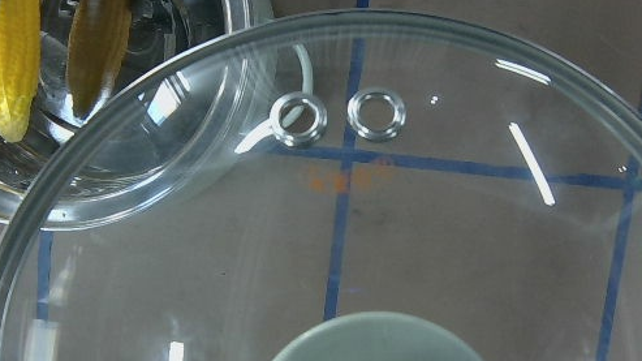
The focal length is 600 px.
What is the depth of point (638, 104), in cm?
48.7
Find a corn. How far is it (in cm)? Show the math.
Position in the image: (99, 35)
Opposite edges: (69, 34), (125, 47)
Size in the image = sqrt((125 - 69)**2 + (47 - 34)**2) = 57 px
Physical size ~ 3.9 cm
Distance from the camera = focal length * physical size / size in the image = 600 * 3.9 / 57 = 41.1 cm
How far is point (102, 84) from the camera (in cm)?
42.9
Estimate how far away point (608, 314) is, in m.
0.461
